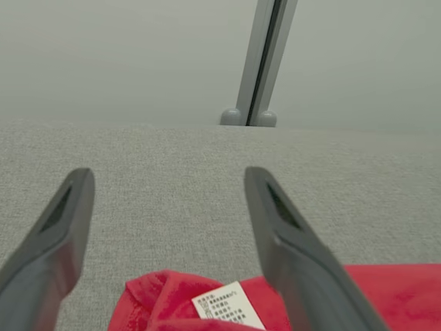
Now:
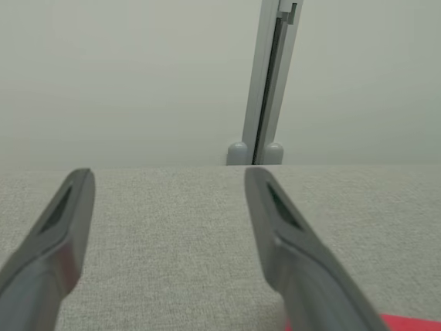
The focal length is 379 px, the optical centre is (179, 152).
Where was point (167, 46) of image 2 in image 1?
[166, 5]
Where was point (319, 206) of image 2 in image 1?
[304, 164]
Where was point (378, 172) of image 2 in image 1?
[367, 139]
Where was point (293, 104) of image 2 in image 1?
[289, 72]
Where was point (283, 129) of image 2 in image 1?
[278, 98]
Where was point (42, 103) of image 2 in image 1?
[36, 56]
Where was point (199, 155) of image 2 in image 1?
[193, 119]
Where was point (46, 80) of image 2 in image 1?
[42, 32]
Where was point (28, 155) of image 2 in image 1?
[21, 109]
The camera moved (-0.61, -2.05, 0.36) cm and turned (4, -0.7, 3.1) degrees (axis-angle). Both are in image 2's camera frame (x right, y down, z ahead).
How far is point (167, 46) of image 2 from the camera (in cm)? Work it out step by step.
Same point in image 1: (166, 5)
Lens distortion: small
Without the rotation = (166, 5) rotated by (-4, 0.7, -3.1) degrees = (164, 35)
Disparity in y = 35 − 46 = -11 px
Pixels from centre = 35 − 152 = -117 px
Depth = (focal length × move down − pixels from centre × move ahead) ÷ disparity = (379 × (-2.05) − (-117) × 0.36) ÷ (-11) = (-776.95 − (-42.12)) ÷ (-11) = -734.83 ÷ (-11) = 66.8 cm
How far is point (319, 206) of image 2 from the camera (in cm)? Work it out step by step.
Same point in image 1: (304, 164)
Lens distortion: small
Without the rotation = (304, 164) rotated by (-4, 0.7, -3.1) degrees = (311, 184)
Disparity in y = 184 − 206 = -22 px
Pixels from centre = 184 − 152 = 32 px
Depth = (focal length × move down − pixels from centre × move ahead) ÷ disparity = (379 × (-2.05) − 32 × 0.36) ÷ (-22) = (-776.95 − 11.52) ÷ (-22) = -788.47 ÷ (-22) = 35.8 cm
